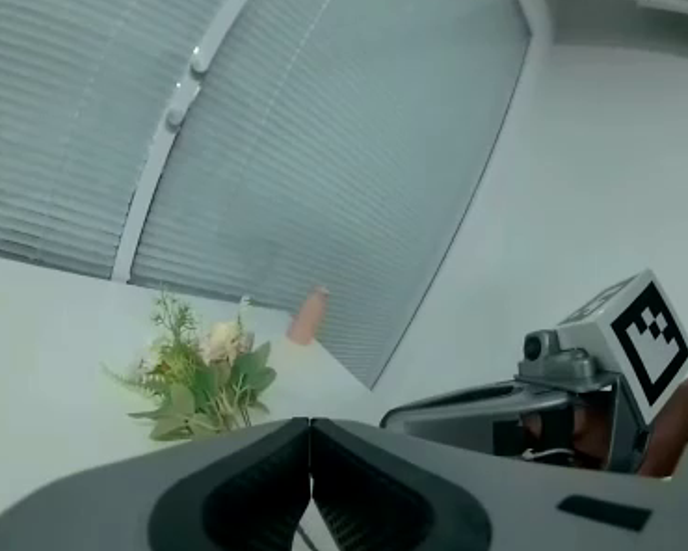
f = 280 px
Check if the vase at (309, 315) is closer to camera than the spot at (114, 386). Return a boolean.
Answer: false
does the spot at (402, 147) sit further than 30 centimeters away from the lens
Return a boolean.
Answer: true
